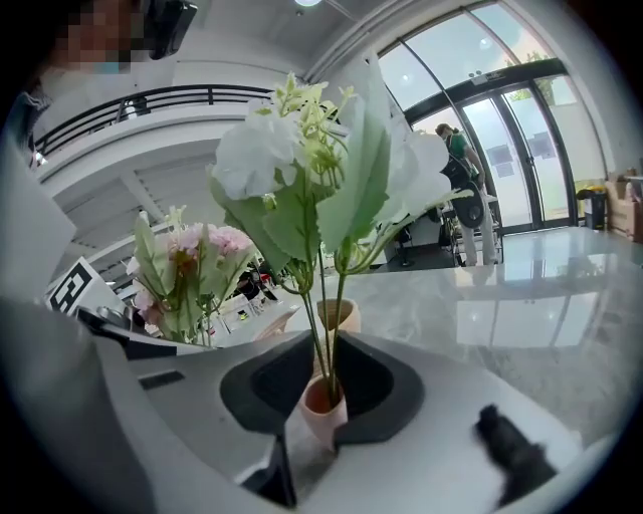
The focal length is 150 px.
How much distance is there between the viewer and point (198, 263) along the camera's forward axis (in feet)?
0.382

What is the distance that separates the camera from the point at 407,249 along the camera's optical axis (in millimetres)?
2954

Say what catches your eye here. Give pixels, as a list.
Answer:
- round tan vase [344, 315]

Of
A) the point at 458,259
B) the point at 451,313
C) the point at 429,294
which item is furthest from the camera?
the point at 458,259

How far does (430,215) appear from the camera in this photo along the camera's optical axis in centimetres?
229.7

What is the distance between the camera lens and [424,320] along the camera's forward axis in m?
0.273

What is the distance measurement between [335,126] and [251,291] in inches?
127.58

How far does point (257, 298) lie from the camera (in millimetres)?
2242

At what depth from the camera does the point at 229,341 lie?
18.30 inches

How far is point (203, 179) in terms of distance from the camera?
2144 mm

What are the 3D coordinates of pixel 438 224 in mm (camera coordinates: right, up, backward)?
(2057, 574, -2326)

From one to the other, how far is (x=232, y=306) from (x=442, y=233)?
136.23 inches

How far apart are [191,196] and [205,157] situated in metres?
1.130

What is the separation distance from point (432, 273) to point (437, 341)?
300 mm

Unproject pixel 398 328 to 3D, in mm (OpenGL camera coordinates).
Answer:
(157, -153, -285)

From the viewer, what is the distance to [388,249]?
298.5cm

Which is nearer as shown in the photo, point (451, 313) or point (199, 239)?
point (199, 239)

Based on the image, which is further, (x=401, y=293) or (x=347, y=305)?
(x=401, y=293)
